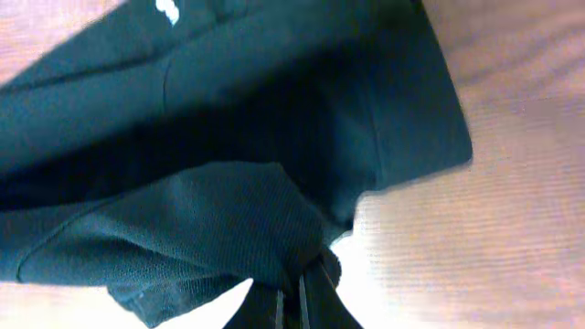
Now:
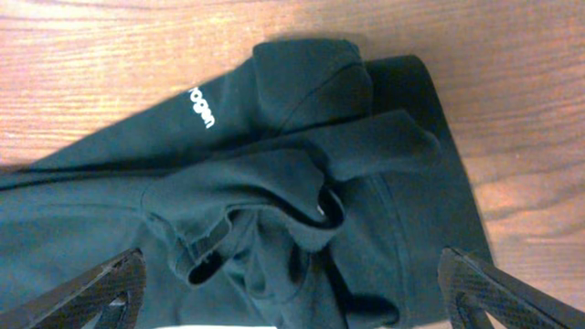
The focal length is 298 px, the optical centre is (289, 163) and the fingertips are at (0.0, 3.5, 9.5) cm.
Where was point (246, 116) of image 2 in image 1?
[213, 6]
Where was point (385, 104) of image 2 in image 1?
out of view
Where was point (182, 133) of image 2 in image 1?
[148, 34]
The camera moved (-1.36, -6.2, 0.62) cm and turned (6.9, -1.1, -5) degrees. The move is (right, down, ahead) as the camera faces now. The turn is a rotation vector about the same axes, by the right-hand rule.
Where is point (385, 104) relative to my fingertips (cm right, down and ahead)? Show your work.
In image 1: out of view, so can't triangulate
Depth by eye ≈ 22.1 cm
Right of the camera = (x - centre x) * depth / focal length = (385 - 289) * 22.1 / 298 = 7.1 cm
Down from the camera = (y - centre y) * depth / focal length = (104 - 163) * 22.1 / 298 = -4.4 cm
Offset = (right, down, depth) - fingertips = (7.1, -4.4, 22.1) - (0.0, 3.5, 9.5) = (7.1, -7.9, 12.6) cm
Between the fingers? no
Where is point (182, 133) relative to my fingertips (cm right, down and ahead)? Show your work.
In image 1: (148, 34)
Lens distortion: small
Corrected for the turn = (148, 34) rotated by (-6.9, 1.1, 5) degrees = (171, 65)
Shift in y = 65 - 133 = -68 px
Pixels from centre = 65 - 163 = -98 px
Depth = (focal length * move down - pixels from centre * move ahead) / shift = (298 * (-6.2) - (-98) * 0.62) / (-68) = (-1847.6 - (-60.76)) / (-68) = -1786.84 / (-68) = 26.3 cm
Right of the camera = (x - centre x) * depth / focal length = (182 - 289) * 26.3 / 298 = -9.4 cm
Down from the camera = (y - centre y) * depth / focal length = (133 - 163) * 26.3 / 298 = -2.6 cm
Offset = (right, down, depth) - fingertips = (-9.4, -2.6, 26.3) - (0.0, 3.5, 9.5) = (-9.4, -6.1, 16.8) cm
Between the fingers? no
